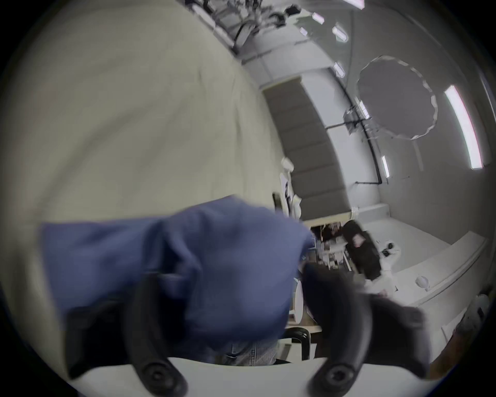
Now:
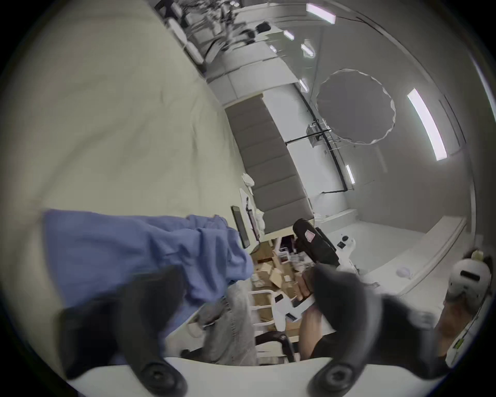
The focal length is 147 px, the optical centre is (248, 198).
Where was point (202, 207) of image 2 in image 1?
[248, 198]
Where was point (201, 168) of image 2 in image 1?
[245, 154]
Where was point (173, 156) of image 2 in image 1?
[218, 141]
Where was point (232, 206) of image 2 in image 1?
[274, 193]
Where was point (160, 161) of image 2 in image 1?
[204, 147]
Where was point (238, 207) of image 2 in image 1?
[279, 194]
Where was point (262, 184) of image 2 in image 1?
[301, 169]
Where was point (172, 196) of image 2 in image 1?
[219, 187]
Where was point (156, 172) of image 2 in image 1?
[201, 159]
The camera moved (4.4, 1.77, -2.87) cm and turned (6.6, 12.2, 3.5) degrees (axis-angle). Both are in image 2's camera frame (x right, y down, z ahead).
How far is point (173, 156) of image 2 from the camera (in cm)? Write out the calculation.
Same point in image 1: (218, 141)
Lens distortion: too large to triangulate
Estimated depth ~ 29.5 cm
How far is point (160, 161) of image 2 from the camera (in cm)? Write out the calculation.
Same point in image 1: (204, 147)
Lens distortion: too large to triangulate
Estimated depth ~ 24.2 cm
